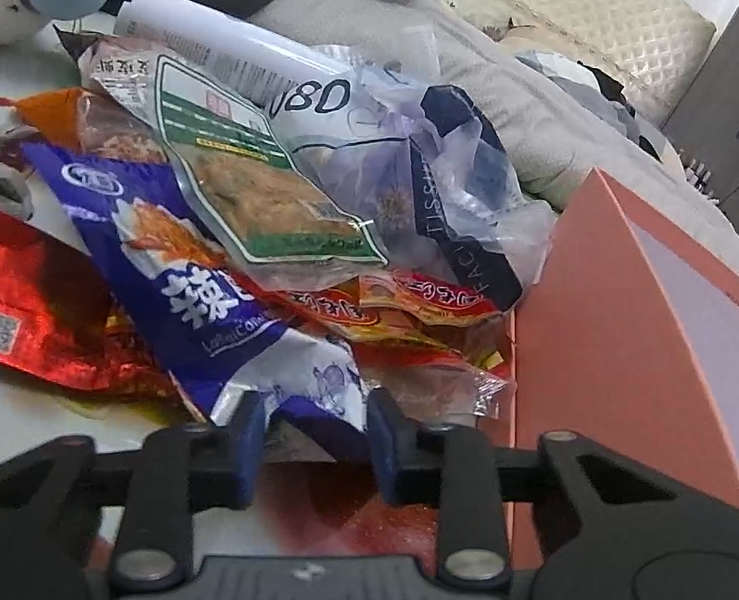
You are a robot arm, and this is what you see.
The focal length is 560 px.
Is point column 442, row 553 located more distant from the camera compared to the orange box near column 591, row 331?
(A) No (B) Yes
Answer:
(A)
which one is more distant point column 78, row 1 or point column 494, row 505
(A) point column 494, row 505 (B) point column 78, row 1
Answer:
(B)
Work out whether point column 638, row 363 or point column 95, row 494 is the more distant one.
(A) point column 638, row 363 (B) point column 95, row 494
Answer:
(A)
Find the depth of point column 325, row 288.
(A) 23.6cm (B) 34.5cm (C) 50.5cm (D) 73.9cm
Answer:
(A)
For this image, determine the depth of point column 606, row 144.
(A) 73.5cm (B) 348.5cm (C) 33.7cm (D) 160.0cm
Answer:
(A)
what is distance between the orange box near column 591, row 331 and point column 606, row 144
(A) 41.2cm (B) 95.6cm (C) 62.7cm (D) 145.8cm
Answer:
(C)
